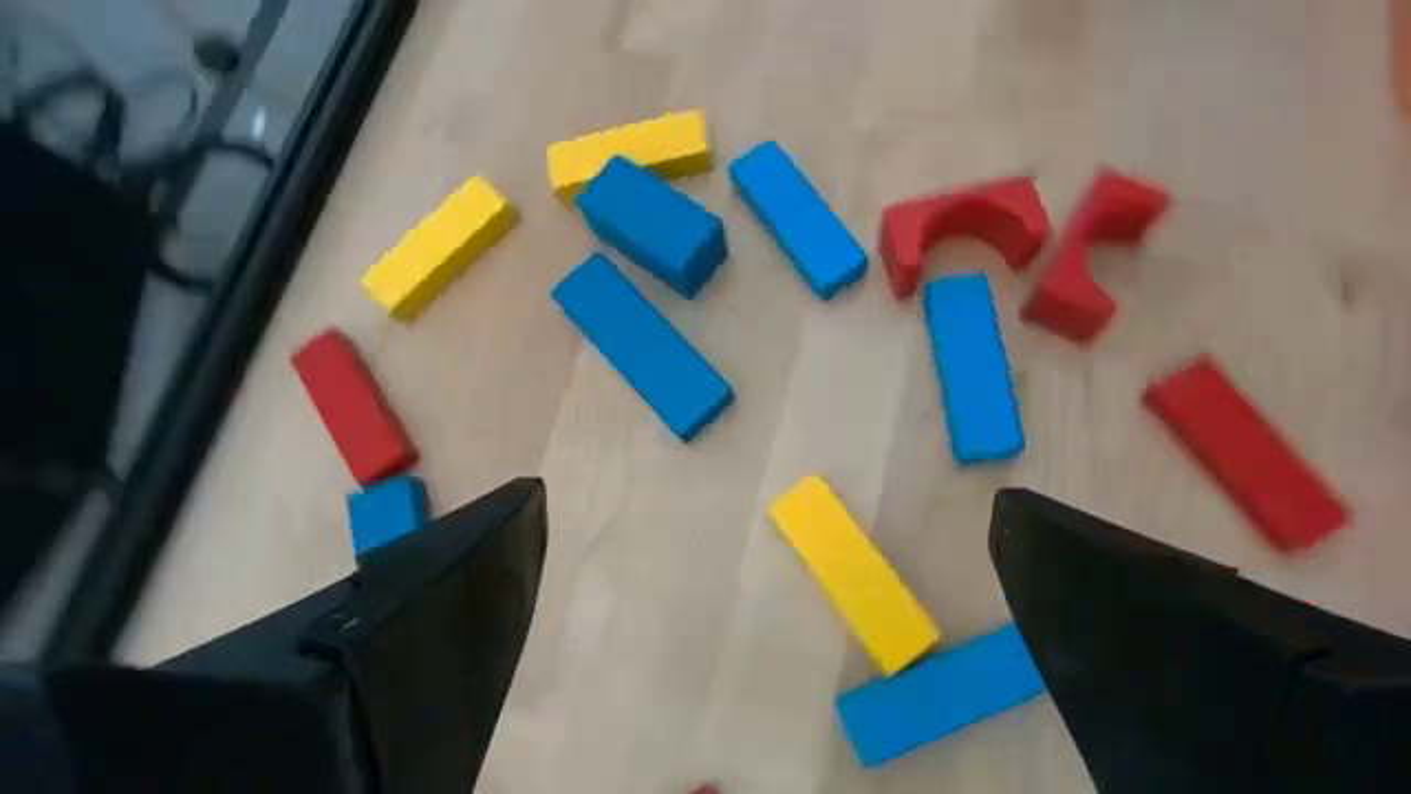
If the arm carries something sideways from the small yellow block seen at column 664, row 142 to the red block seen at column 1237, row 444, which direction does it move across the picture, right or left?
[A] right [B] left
A
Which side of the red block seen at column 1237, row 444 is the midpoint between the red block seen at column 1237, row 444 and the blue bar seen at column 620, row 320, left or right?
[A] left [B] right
A
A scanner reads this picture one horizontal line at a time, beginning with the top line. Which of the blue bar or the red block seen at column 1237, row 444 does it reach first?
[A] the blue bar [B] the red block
A
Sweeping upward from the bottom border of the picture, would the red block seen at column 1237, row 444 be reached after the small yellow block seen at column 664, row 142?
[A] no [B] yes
A
